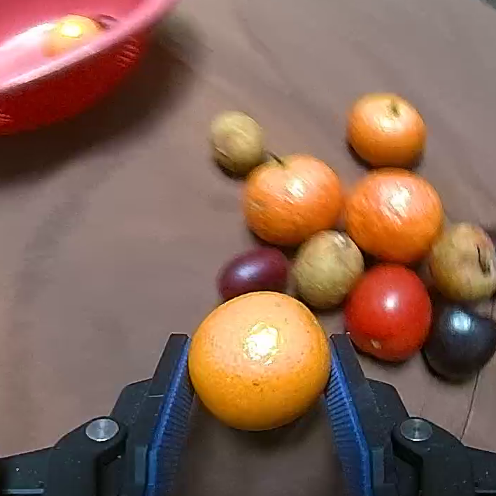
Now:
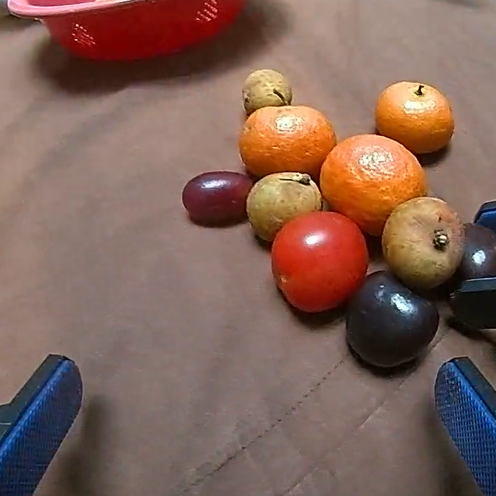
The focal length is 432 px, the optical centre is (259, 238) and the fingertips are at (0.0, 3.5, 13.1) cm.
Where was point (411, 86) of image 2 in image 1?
[381, 103]
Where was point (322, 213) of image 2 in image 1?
[373, 268]
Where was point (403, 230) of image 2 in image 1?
[454, 264]
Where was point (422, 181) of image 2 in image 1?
[441, 203]
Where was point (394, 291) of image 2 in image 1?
[464, 316]
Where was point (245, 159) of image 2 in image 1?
[265, 234]
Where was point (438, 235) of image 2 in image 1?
[483, 259]
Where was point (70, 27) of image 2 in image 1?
out of view
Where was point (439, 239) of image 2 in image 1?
[485, 263]
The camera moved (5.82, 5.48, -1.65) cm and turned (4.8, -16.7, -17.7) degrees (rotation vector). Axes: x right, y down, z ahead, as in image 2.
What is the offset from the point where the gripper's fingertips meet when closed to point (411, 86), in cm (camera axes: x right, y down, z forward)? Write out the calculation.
Match in image 1: (381, 103)
Lens distortion: large, but it mostly cancels out here
Without the rotation = (381, 103) rotated by (-4.8, 16.7, 17.7) degrees = (564, 194)
Shift in x = 564 - 411 = 153 px
Pixels from centre = 564 - 259 = 305 px
Depth = (focal length * move right - pixels from centre * move ahead) / shift = (432 * 5.82 - 305 * (-1.65)) / 153 = (2514.24 - (-503.25)) / 153 = 3017.49 / 153 = 19.7 cm
Right of the camera ~ 7.6 cm
Down from the camera ~ -7.6 cm
Offset = (right, down, depth) - fingertips = (7.6, -7.6, 19.7) - (0.0, 3.5, 13.1) = (7.6, -11.1, 6.6) cm
Between the fingers? no
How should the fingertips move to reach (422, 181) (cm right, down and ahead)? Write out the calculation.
Match in image 1: (441, 203)
Lens distortion: large, but it mostly cancels out here
Without the rotation = (441, 203) rotated by (-4.8, 16.7, 17.7) degrees = (611, 326)
Shift in x = 611 - 422 = 189 px
Pixels from centre = 611 - 259 = 352 px
Depth = (focal length * move right - pixels from centre * move ahead) / shift = (432 * 5.82 - 352 * (-1.65)) / 189 = (2514.24 - (-580.8)) / 189 = 3095.04 / 189 = 16.4 cm
Right of the camera ~ 6.5 cm
Down from the camera ~ -2.3 cm
Offset = (right, down, depth) - fingertips = (6.5, -2.3, 16.4) - (0.0, 3.5, 13.1) = (6.5, -5.8, 3.3) cm
Between the fingers? no
